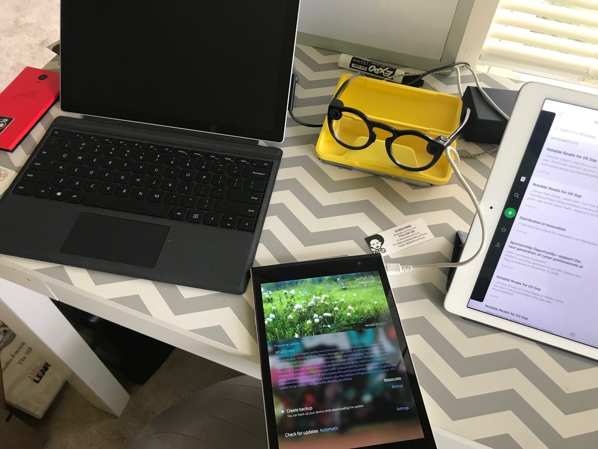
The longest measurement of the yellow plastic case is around seventeen centimetres.
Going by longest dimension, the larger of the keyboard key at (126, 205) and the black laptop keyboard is the black laptop keyboard.
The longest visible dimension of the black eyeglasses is fourteen centimetres.
